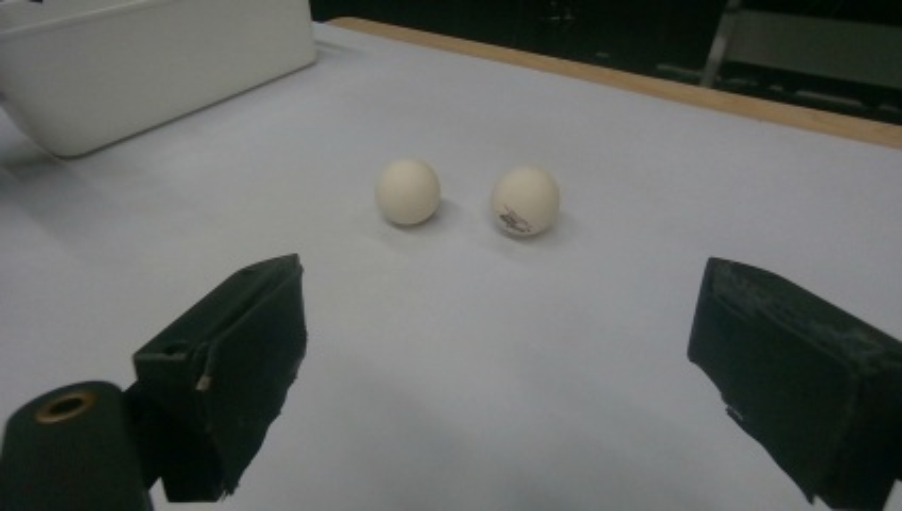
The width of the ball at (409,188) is 3.6 centimeters.
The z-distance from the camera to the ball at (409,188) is 26.3 centimeters.
